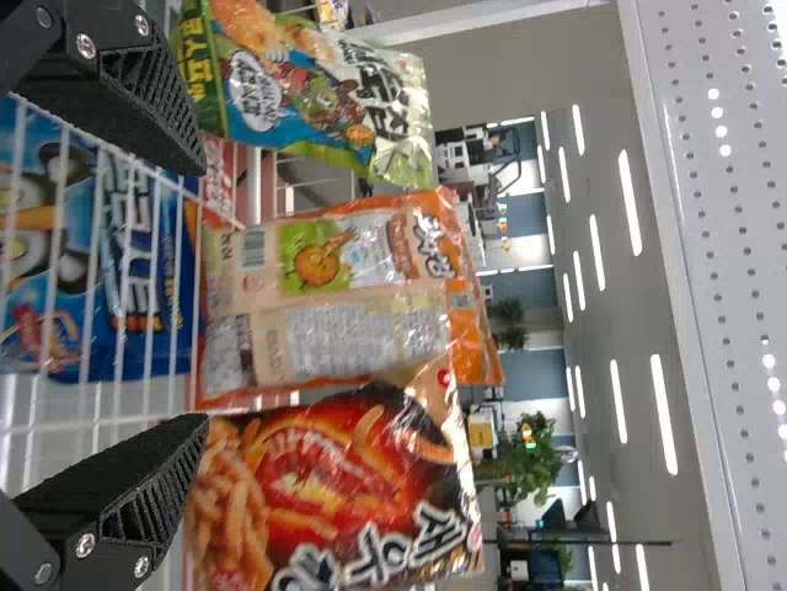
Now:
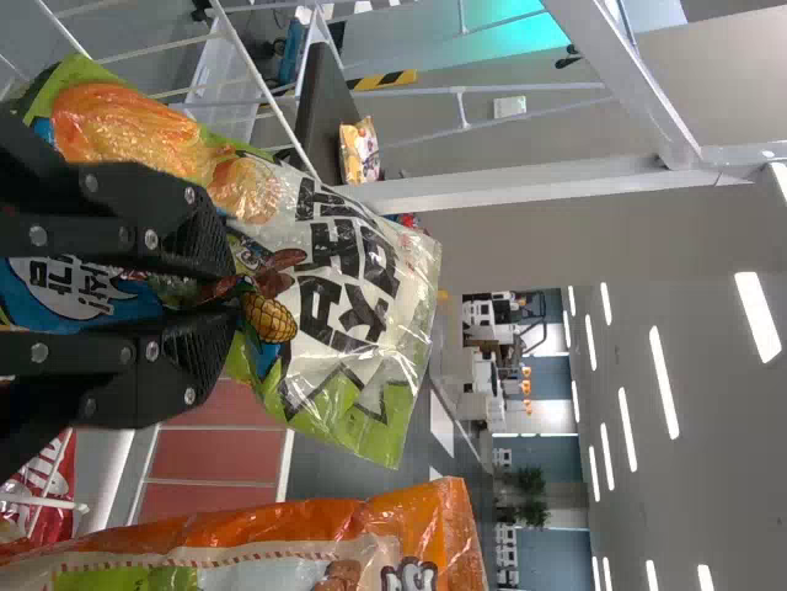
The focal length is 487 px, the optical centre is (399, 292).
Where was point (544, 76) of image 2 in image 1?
out of view
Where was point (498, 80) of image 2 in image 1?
out of view
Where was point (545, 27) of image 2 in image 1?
out of view
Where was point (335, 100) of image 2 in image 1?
out of view
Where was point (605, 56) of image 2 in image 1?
out of view
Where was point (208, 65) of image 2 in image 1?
out of view
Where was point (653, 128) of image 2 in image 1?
out of view
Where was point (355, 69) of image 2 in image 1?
out of view
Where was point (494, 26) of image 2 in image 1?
out of view
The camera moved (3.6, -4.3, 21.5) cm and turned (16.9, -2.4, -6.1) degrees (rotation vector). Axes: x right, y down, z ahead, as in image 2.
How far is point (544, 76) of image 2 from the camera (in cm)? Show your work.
Match in image 1: out of view, so can't triangulate
Estimated depth ~ 186.6 cm
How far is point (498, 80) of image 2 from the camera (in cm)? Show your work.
Match in image 1: out of view, so can't triangulate
Estimated depth ~ 194.6 cm
